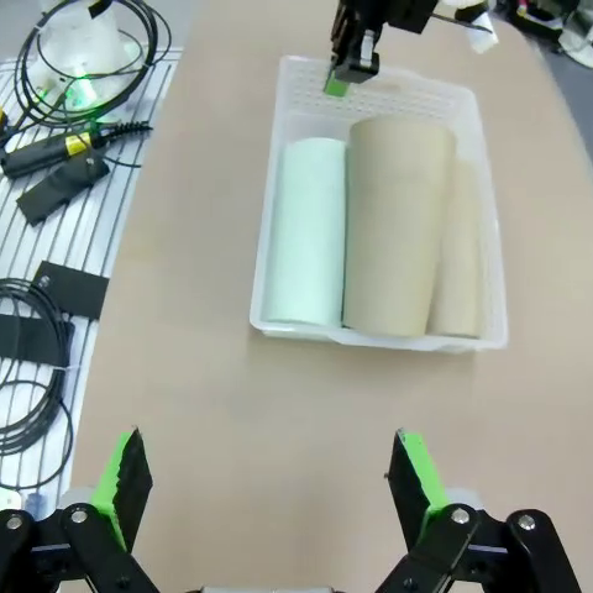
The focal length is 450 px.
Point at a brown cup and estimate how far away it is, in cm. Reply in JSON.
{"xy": [397, 222], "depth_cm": 30.6}
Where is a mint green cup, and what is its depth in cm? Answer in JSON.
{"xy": [303, 229], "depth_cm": 35.3}
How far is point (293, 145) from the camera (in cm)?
36.8
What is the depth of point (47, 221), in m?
0.608
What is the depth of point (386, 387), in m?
0.392
